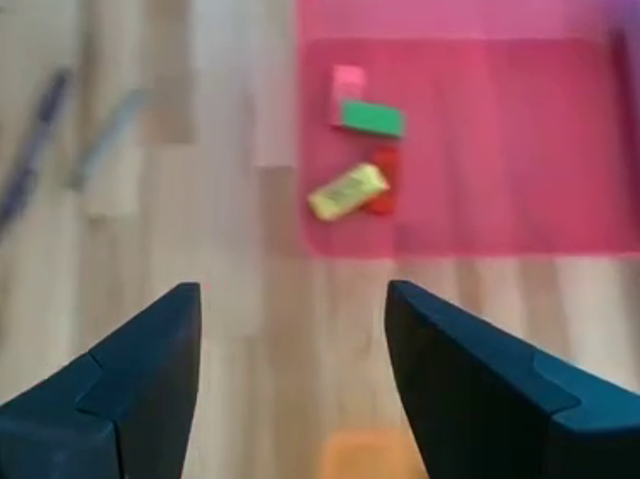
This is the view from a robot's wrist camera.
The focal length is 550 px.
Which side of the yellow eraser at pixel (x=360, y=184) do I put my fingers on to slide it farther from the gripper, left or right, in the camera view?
Left.
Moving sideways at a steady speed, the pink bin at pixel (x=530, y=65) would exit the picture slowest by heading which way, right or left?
Left.
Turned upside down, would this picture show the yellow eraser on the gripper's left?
Yes.
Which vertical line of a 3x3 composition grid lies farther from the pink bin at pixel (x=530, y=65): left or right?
Left.
